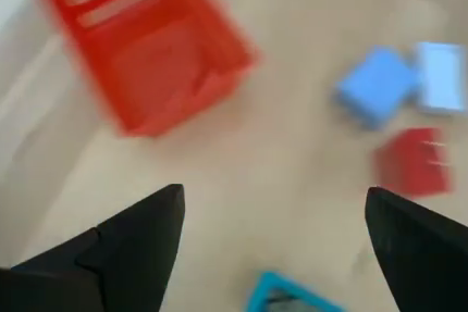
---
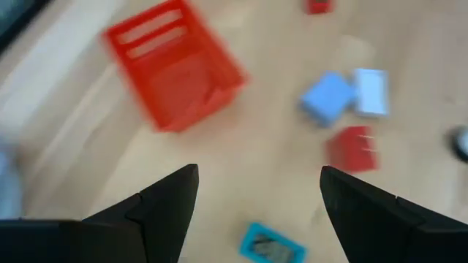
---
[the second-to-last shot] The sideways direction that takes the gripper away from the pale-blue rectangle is left.
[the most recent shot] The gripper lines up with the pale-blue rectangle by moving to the right.
